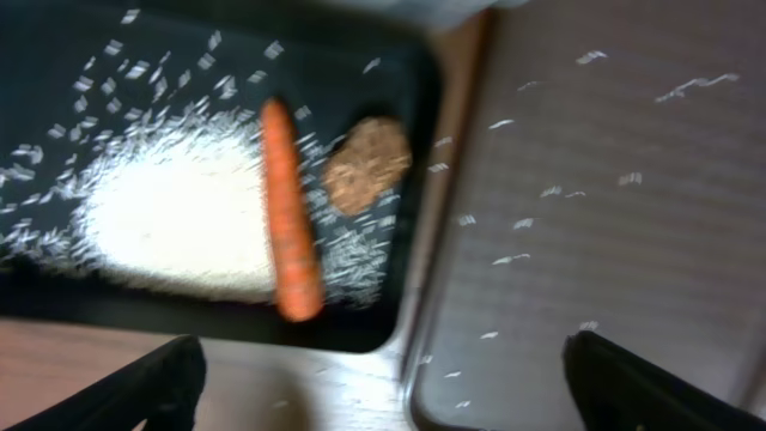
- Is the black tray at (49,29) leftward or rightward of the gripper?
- Left
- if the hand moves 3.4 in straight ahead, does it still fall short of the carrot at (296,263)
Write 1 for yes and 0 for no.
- 1
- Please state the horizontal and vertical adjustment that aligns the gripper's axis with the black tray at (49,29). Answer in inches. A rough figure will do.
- Left by 7 in, up by 3 in
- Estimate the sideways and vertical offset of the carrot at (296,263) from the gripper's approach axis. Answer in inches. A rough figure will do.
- Left by 2 in, down by 2 in
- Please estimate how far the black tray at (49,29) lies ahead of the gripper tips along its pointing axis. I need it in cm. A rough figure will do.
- Roughly 17 cm
